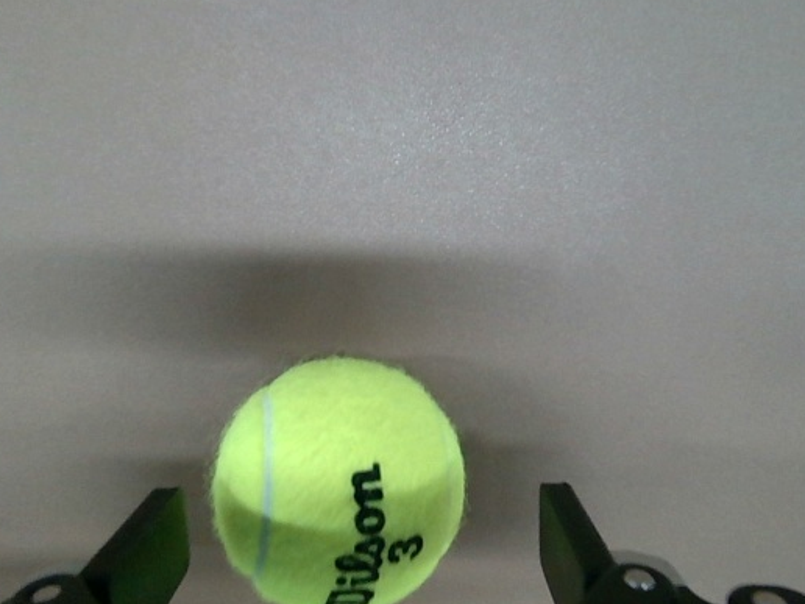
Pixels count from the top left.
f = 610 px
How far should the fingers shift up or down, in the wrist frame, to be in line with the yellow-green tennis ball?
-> Up: 19 millimeters.
